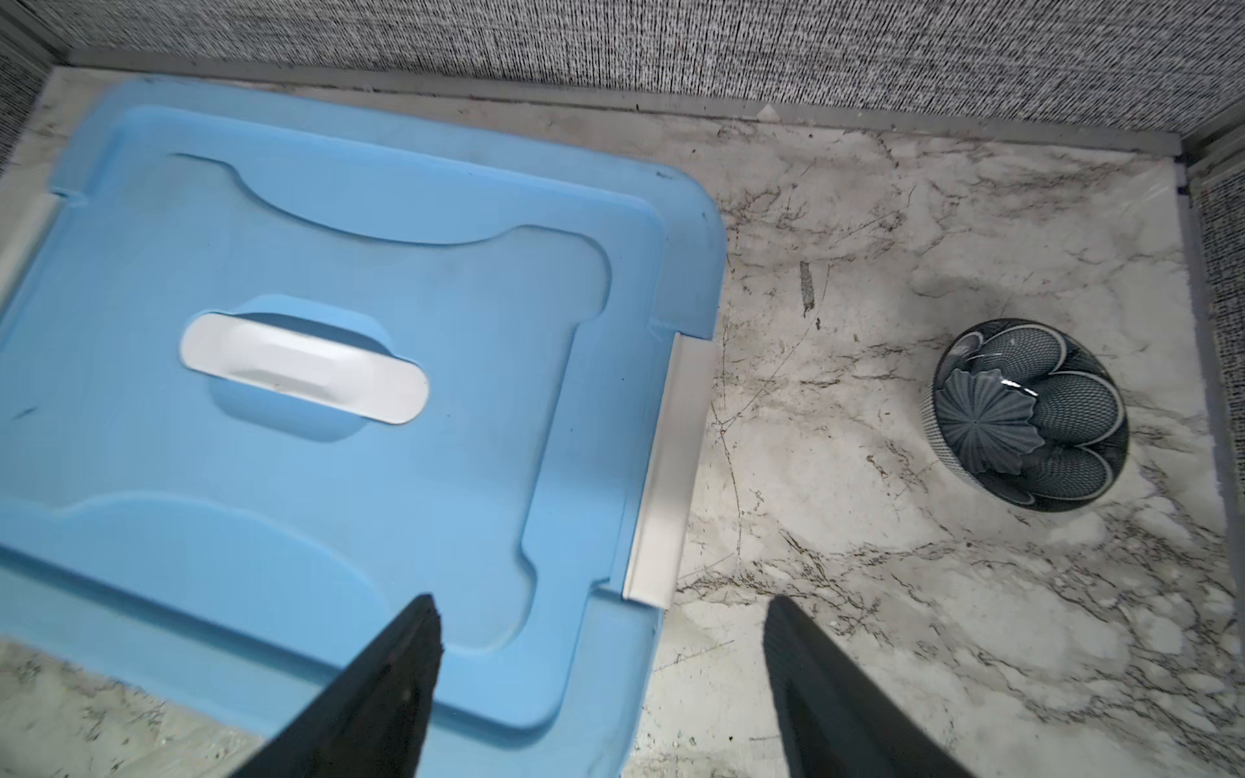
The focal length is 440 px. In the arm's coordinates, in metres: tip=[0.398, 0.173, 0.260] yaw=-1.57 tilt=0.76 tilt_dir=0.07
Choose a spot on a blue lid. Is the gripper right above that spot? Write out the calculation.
Blue lid: at (323, 377)
Spot straight below the gripper: (611, 577)
Error right in the picture: about -0.119 m
Error up in the picture: about 0.072 m
Picture right, in the arm's axes = (cos(yaw), sin(yaw)) = (cos(-1.57), sin(-1.57)) = (0.001, -1.000)
Picture up, in the arm's axes = (-sin(yaw), cos(yaw)) = (1.000, 0.001)
Move = error right * picture right + error up * picture up = -0.119 * (0.001, -1.000) + 0.072 * (1.000, 0.001) = (0.072, 0.119) m
Target = tip + move = (0.398, 0.173) + (0.072, 0.119) = (0.470, 0.292) m
Distance to move = sqrt(0.072^2 + 0.119^2) = 0.139 m
Lined up (within 0.02 m)? 0.139 >= 0.02, so no
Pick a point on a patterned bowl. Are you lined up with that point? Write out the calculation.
Patterned bowl: at (1026, 413)
Spot straight below the gripper: (611, 577)
Error right in the picture: about 0.290 m
Error up in the picture: about 0.082 m
Picture right, in the arm's axes = (cos(yaw), sin(yaw)) = (cos(-1.57), sin(-1.57)) = (0.001, -1.000)
Picture up, in the arm's axes = (-sin(yaw), cos(yaw)) = (1.000, 0.001)
Move = error right * picture right + error up * picture up = 0.290 * (0.001, -1.000) + 0.082 * (1.000, 0.001) = (0.082, -0.290) m
Target = tip + move = (0.398, 0.173) + (0.082, -0.290) = (0.480, -0.117) m
Distance to move = sqrt(0.082^2 + (-0.290)^2) = 0.301 m
Lined up (within 0.02 m)? 0.301 >= 0.02, so no
